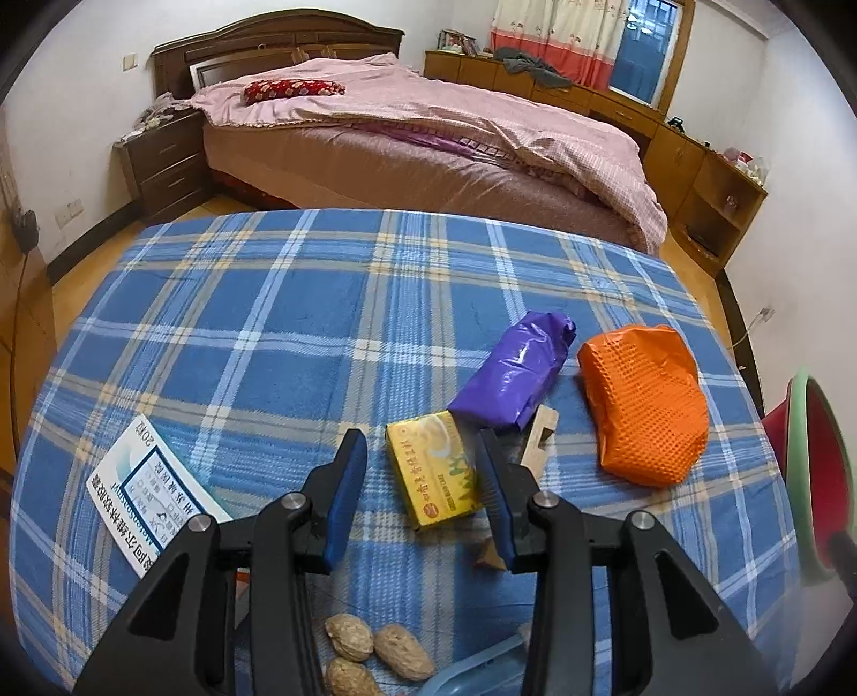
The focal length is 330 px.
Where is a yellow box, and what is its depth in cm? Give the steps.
Location: (435, 477)
Edges: (398, 479), (465, 456)
Span in the image = √((465 - 398)² + (479 - 456)²) = 71 px
Physical span ≈ 2.6 cm
Depth = focal length × physical span / span in the image = 330 × 2.6 / 71 = 12.1 cm
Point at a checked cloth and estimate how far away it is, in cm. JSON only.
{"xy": [257, 337], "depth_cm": 16.0}
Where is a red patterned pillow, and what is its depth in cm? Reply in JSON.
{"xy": [310, 88], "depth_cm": 93.9}
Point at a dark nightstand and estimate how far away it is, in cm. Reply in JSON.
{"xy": [167, 175], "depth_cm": 102.3}
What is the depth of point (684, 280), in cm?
146.1
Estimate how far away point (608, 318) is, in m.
0.205
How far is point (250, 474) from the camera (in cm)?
11.6
